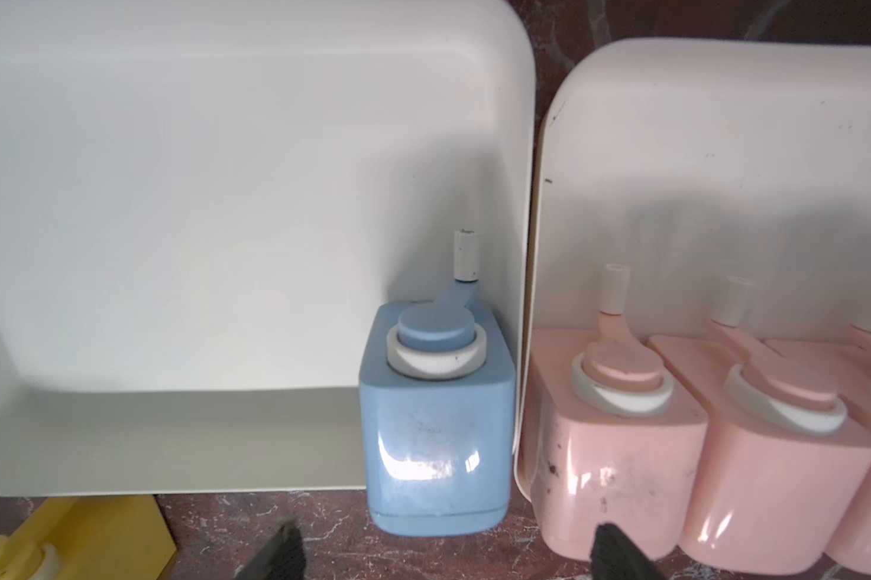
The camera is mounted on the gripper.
Q1. To drag the blue sharpener near (436, 440) away from the pink sharpeners near (613, 446), should I pull it rightward in the picture?
A1. no

Q2. Which horizontal direction in the image must a gripper holding the blue sharpener near (436, 440) go to deliver it to the pink sharpeners near (613, 446), right or left?
A2. right

